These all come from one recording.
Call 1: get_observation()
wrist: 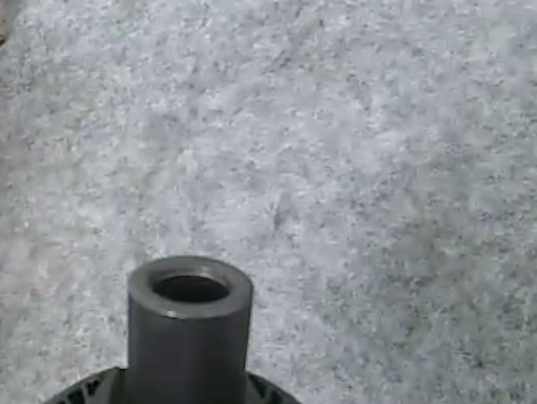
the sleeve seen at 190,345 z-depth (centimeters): 11
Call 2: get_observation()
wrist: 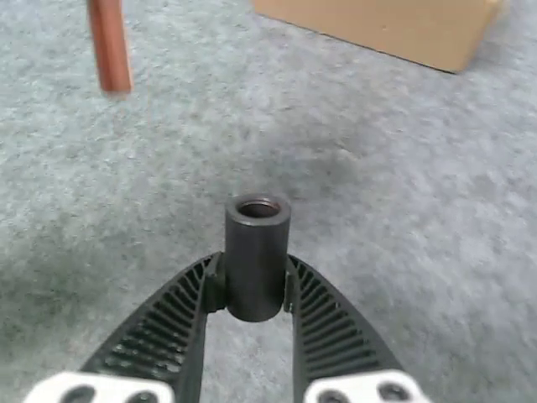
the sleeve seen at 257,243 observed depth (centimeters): 11
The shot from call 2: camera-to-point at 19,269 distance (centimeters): 23
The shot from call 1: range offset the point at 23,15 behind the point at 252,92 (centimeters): 6
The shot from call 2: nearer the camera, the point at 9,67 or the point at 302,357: point at 302,357
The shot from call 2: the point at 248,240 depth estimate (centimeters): 11
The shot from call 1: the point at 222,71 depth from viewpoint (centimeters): 30
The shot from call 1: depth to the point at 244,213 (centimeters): 26
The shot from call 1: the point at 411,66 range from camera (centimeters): 27
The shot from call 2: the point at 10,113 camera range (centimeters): 28
